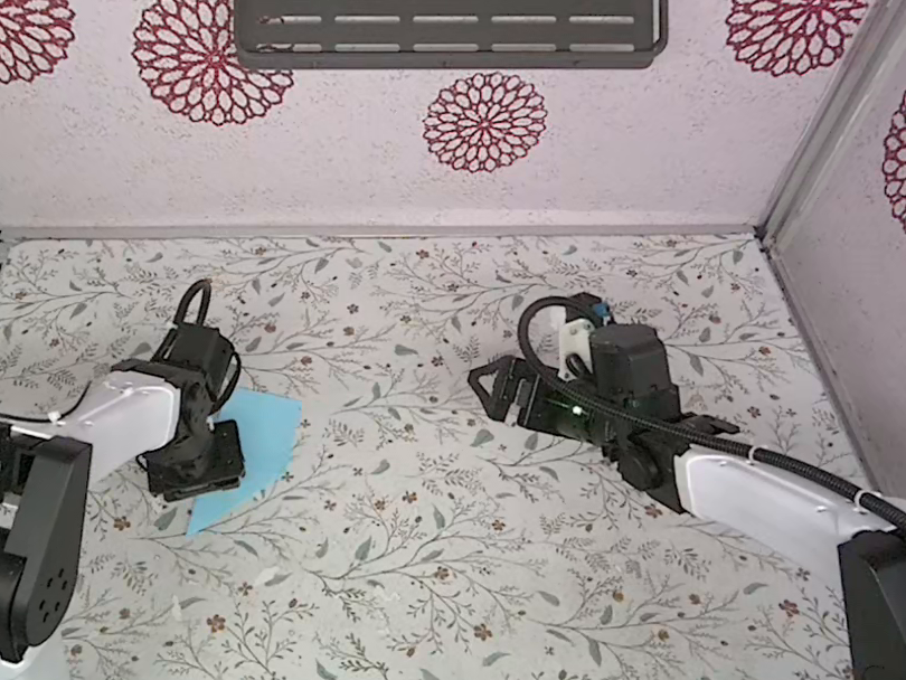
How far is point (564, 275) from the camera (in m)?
1.196
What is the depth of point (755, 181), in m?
1.232
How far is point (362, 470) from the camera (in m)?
0.991
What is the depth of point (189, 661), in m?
0.851
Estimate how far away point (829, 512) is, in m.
0.524
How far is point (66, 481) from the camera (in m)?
0.510
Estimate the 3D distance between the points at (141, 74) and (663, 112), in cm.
70.4
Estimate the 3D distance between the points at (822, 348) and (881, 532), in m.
0.771
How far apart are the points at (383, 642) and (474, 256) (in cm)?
57.3
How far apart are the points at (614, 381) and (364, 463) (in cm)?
35.9
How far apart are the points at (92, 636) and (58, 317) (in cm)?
45.1
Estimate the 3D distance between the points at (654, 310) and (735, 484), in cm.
58.8
